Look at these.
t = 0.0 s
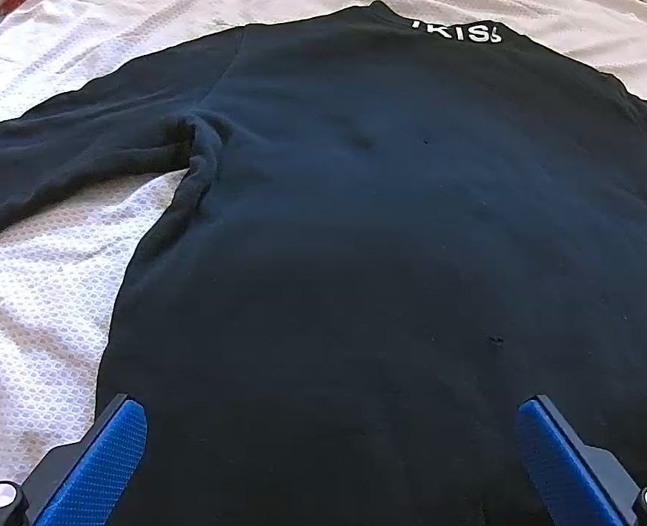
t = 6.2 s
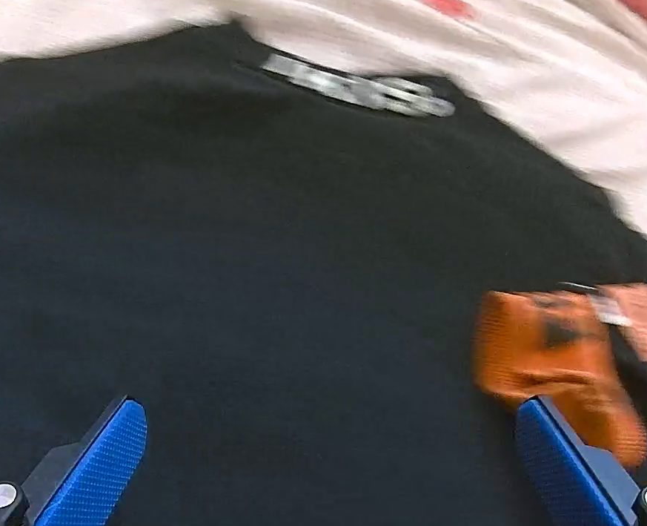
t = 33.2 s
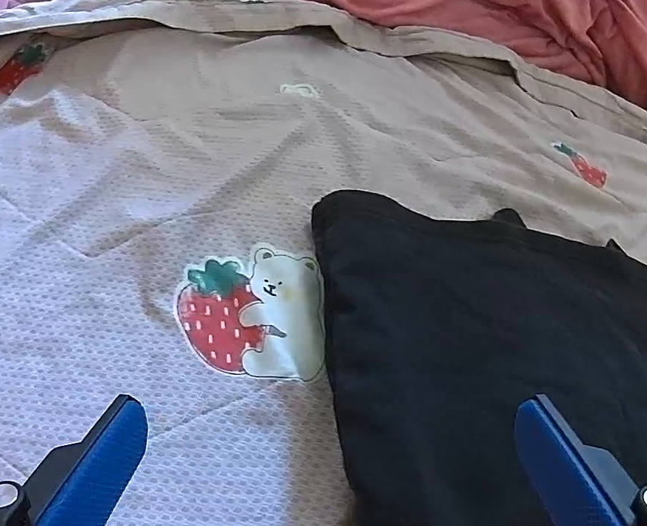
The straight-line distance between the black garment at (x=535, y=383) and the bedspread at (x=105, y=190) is 11 in.
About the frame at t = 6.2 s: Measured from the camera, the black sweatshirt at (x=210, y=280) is 6 in away.
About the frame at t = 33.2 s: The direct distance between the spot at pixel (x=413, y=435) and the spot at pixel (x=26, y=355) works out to 8 in.
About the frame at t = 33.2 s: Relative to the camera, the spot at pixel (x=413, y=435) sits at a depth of 8 in.
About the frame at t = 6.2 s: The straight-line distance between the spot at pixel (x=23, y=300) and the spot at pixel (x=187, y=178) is 3 in.
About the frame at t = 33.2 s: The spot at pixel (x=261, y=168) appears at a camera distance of 12 in.
